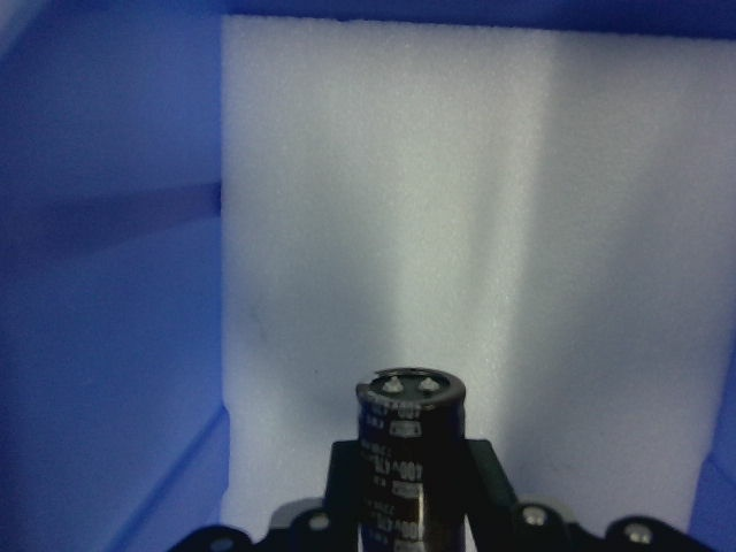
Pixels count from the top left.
the spot at (446,422) range from camera:
0.130 m
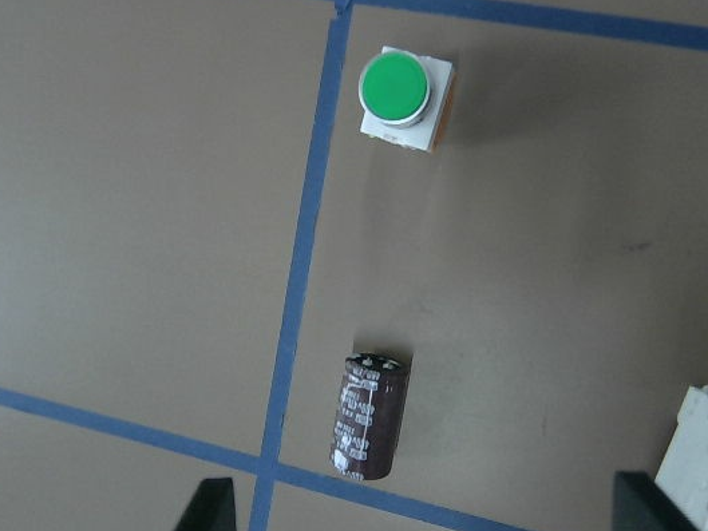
the spot at (532,121) range from camera:
0.274 m
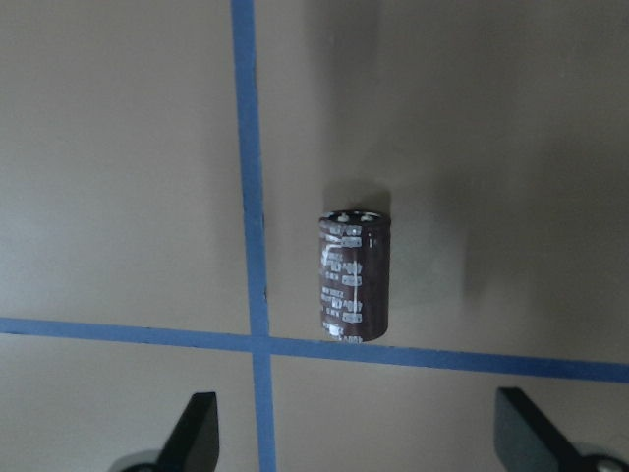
the spot at (27,163) range from camera:
0.227 m
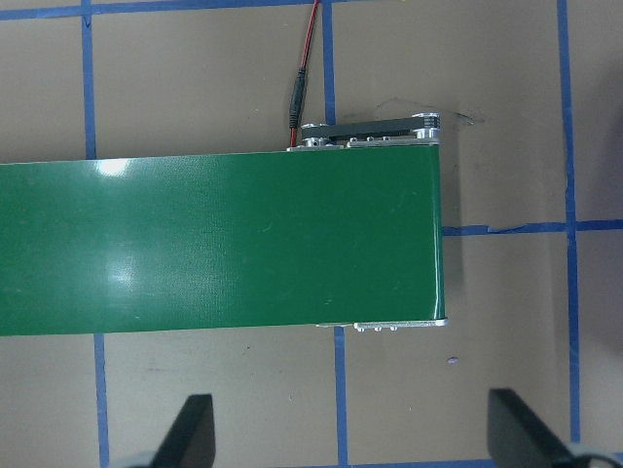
the spot at (402,138) range from camera:
0.391 m
